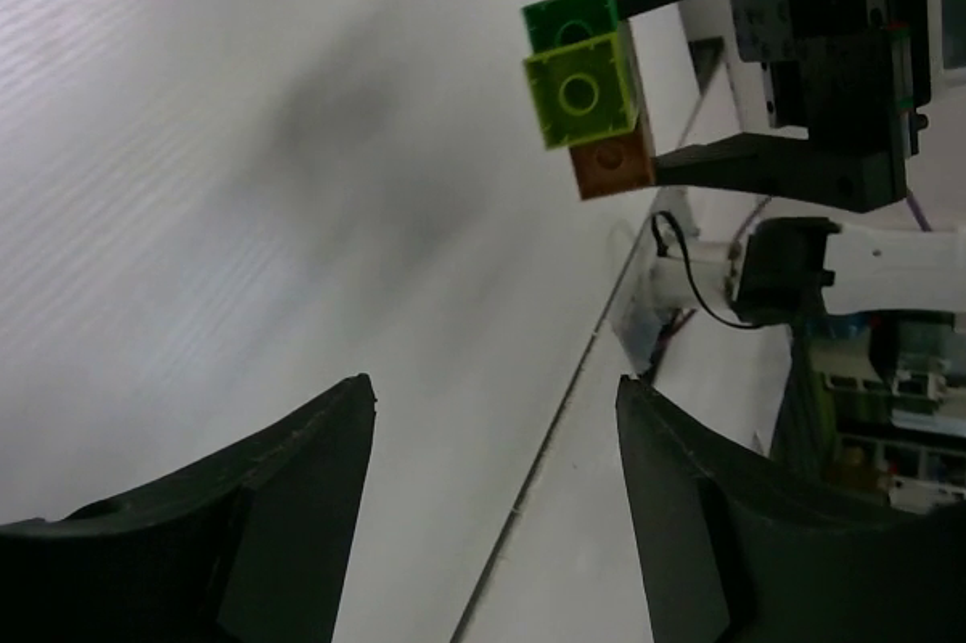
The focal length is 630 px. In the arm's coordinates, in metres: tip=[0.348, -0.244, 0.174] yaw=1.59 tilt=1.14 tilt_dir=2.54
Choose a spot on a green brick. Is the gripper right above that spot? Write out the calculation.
Green brick: pixel (584, 15)
Where the gripper would land: (176, 351)
Gap right in the image ≈ 0.079 m
Gap up in the image ≈ 0.120 m
Image right, in the arm's axes = (cos(yaw), sin(yaw)) = (cos(1.59), sin(1.59)) = (-0.019, 1.000)
Image up, in the arm's axes = (-sin(yaw), cos(yaw)) = (-1.000, -0.019)
Move = gap right · image right + gap up · image up = 0.079 · (-0.019, 1.000) + 0.120 · (-1.000, -0.019) = (-0.122, 0.077) m
Target = tip + move = (0.348, -0.244) + (-0.122, 0.077) = (0.226, -0.167) m
Length of the move = √((-0.122)² + 0.077²) = 0.144 m
Lined up (within 0.02 m)? 0.144 ≥ 0.02, so no
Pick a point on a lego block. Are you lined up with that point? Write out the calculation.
Lego block: pixel (616, 164)
Where the gripper would land: (176, 351)
Gap right in the image ≈ 0.121 m
Gap up in the image ≈ 0.076 m
Image right, in the arm's axes = (cos(yaw), sin(yaw)) = (cos(1.59), sin(1.59)) = (-0.019, 1.000)
Image up, in the arm's axes = (-sin(yaw), cos(yaw)) = (-1.000, -0.019)
Move = gap right · image right + gap up · image up = 0.121 · (-0.019, 1.000) + 0.076 · (-1.000, -0.019) = (-0.078, 0.120) m
Target = tip + move = (0.348, -0.244) + (-0.078, 0.120) = (0.270, -0.124) m
Length of the move = √((-0.078)² + 0.120²) = 0.143 m
Lined up (within 0.02 m)? 0.143 ≥ 0.02, so no
